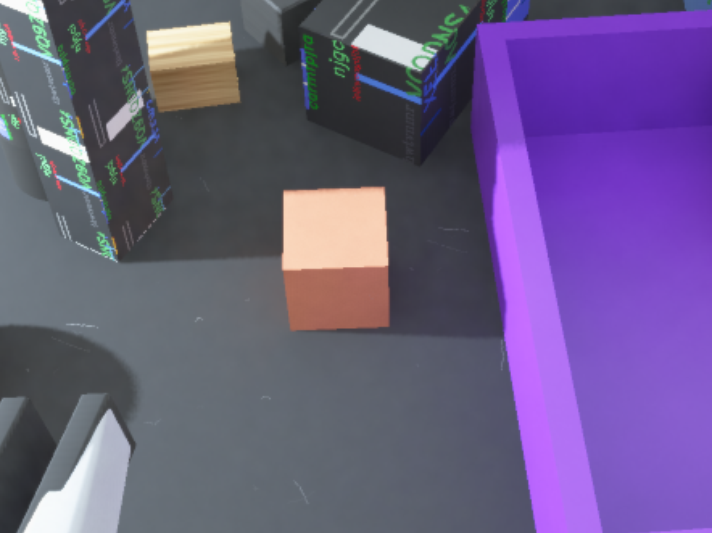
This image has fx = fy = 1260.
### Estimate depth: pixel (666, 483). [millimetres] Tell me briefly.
Looks like 559 mm.

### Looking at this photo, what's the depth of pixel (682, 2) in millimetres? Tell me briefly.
762 mm.

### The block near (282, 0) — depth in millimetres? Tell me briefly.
About 709 mm.

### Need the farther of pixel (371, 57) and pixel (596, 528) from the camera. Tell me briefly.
Pixel (371, 57).

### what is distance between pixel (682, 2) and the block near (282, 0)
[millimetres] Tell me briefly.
245 mm

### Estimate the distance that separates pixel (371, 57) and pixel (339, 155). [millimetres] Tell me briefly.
Estimated: 70 mm.

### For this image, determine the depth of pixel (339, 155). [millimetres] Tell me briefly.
Close to 693 mm.

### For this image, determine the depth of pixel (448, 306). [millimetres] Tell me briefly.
Looks like 627 mm.

